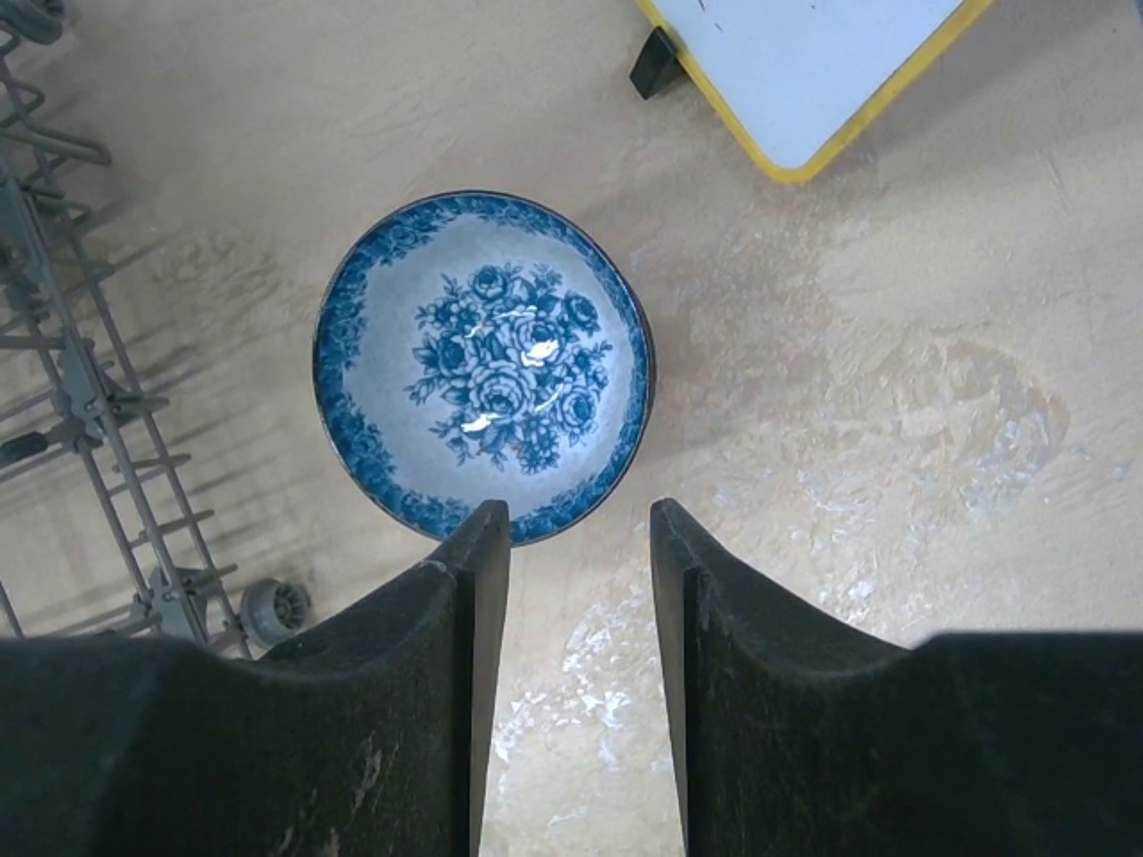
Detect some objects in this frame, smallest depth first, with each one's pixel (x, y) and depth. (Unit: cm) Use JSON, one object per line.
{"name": "whiteboard with yellow frame", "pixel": [795, 81], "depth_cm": 25.1}
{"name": "blue floral bowl", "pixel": [472, 347], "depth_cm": 27.7}
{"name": "gray dish rack", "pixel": [93, 406], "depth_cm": 29.4}

